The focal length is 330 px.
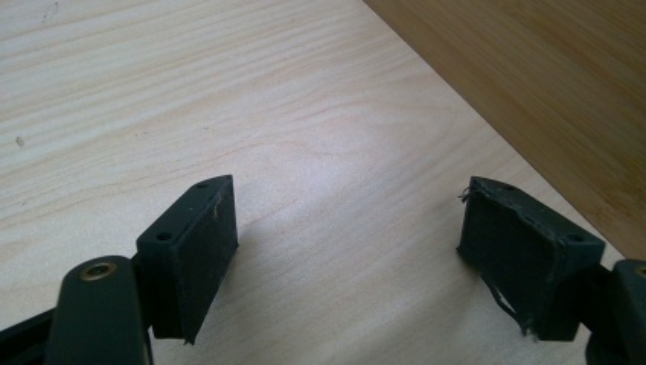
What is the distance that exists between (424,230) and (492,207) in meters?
0.029

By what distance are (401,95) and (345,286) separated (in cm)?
7.9

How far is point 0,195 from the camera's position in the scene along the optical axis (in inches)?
4.39

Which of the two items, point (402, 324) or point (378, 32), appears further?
point (378, 32)

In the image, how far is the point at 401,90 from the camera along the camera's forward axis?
13.4 centimetres

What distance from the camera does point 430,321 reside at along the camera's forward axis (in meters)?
0.091

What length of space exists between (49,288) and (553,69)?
16.0 cm

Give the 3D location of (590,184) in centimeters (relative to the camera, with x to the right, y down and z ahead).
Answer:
(8.1, 0.1, 9.9)

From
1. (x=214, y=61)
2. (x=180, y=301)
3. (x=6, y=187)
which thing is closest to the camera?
(x=180, y=301)

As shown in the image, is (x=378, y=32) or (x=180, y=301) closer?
(x=180, y=301)

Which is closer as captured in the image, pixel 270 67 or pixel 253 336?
pixel 253 336

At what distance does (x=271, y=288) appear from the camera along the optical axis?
9.6 centimetres

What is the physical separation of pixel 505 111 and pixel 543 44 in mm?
26

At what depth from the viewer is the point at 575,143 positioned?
98 millimetres

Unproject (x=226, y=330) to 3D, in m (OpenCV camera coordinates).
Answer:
(-0.027, 0.041, 0.091)

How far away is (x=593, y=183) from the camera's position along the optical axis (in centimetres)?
9.8

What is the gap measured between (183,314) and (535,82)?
11.5 centimetres

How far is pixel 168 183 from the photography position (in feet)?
0.373

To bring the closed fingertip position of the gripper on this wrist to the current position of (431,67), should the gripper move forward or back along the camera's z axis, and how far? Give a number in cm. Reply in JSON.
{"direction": "forward", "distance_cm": 2.6}

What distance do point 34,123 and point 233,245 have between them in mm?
103

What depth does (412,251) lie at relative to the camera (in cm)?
10.1

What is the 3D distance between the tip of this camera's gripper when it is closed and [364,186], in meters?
0.008

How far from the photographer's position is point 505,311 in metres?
0.092

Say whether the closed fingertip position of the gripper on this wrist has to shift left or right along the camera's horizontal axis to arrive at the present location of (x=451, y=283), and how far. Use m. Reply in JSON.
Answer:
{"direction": "right", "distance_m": 0.028}

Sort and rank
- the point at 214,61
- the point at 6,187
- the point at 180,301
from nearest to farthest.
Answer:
the point at 180,301, the point at 6,187, the point at 214,61

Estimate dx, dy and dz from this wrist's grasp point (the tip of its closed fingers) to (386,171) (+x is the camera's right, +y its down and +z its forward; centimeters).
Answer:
(1.2, -1.1, 0.2)

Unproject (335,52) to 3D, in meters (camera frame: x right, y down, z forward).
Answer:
(0.006, -0.058, 0.146)
